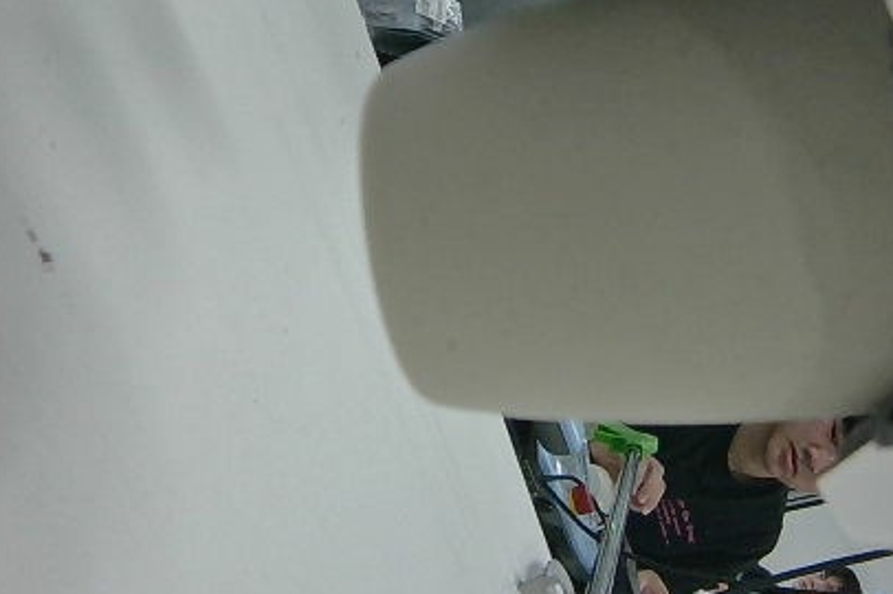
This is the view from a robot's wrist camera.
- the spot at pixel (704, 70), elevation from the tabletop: 148 mm.
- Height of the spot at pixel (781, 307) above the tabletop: 150 mm.
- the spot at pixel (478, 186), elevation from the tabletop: 120 mm.
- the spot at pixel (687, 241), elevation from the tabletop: 142 mm.
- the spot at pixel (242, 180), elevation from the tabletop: 0 mm.
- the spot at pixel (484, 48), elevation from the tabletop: 123 mm.
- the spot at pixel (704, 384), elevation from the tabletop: 140 mm.
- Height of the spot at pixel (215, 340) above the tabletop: 0 mm.
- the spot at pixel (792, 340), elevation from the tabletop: 151 mm.
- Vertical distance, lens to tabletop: 144 mm.
